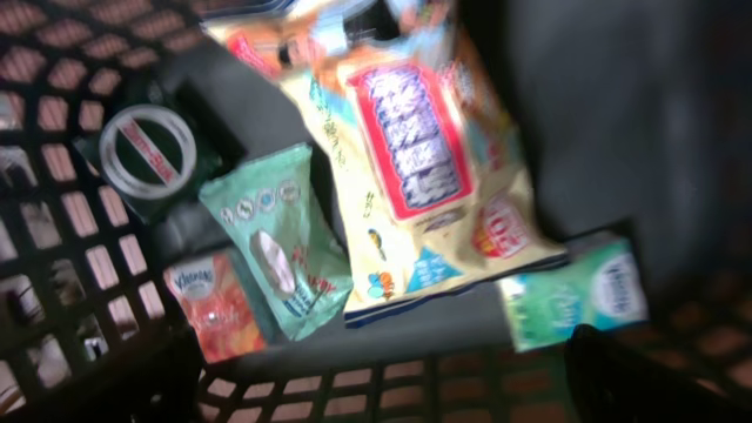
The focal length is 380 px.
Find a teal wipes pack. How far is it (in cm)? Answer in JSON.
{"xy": [260, 201], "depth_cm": 23.0}
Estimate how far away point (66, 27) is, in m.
0.178
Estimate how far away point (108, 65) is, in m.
0.222
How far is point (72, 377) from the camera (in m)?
0.209
